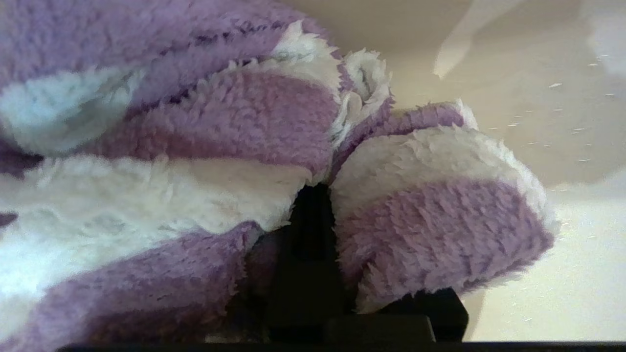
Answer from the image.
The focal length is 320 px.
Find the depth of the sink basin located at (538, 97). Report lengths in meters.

About 0.145 meters.

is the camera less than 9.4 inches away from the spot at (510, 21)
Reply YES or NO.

YES.

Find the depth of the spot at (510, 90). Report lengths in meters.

About 0.146 meters.

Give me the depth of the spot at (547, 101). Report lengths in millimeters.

About 145 millimeters.

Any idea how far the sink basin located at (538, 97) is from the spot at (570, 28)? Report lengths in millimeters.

About 29 millimeters.

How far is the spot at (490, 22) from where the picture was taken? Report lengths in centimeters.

About 13.7 centimeters.

